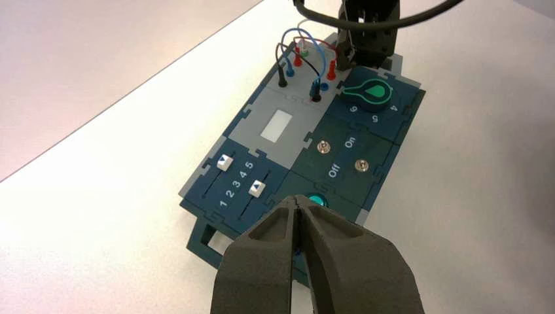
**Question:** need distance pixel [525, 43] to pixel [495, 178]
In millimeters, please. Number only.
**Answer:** 277

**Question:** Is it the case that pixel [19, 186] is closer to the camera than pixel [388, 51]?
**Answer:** No.

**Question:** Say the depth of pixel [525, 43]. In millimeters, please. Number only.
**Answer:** 483

